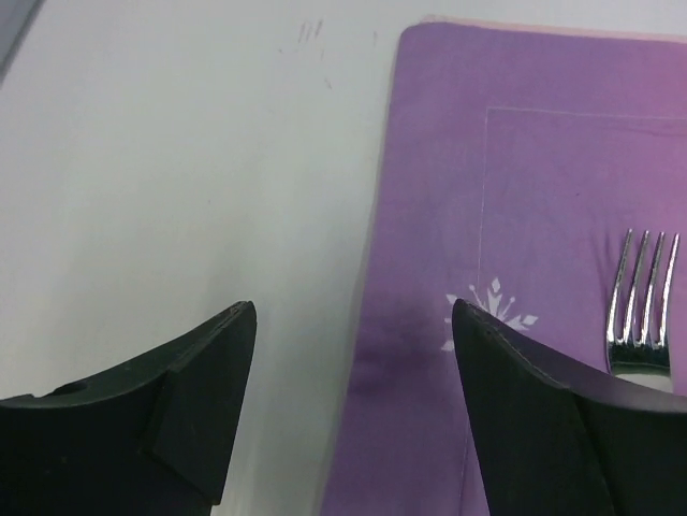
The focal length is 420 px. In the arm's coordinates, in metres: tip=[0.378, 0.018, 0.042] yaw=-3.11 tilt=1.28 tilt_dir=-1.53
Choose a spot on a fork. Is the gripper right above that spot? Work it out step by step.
Fork: at (638, 359)
Going straight down, the gripper lands at: (354, 328)
Error right in the picture ≈ 0.111 m
Error up in the picture ≈ -0.014 m
Picture right, in the arm's axes = (cos(yaw), sin(yaw)) = (cos(-3.11), sin(-3.11)) = (-1.000, -0.032)
Picture up, in the arm's axes = (-sin(yaw), cos(yaw)) = (0.032, -1.000)
Move = error right × picture right + error up × picture up = 0.111 × (-1.000, -0.032) + (-0.014) × (0.032, -1.000) = (-0.111, 0.010) m
New position = tip + move = (0.378, 0.018) + (-0.111, 0.010) = (0.267, 0.028) m
Length of the move = √((-0.111)² + 0.010²) = 0.111 m
Lined up (within 0.02 m)? 0.111 ≥ 0.02, so no
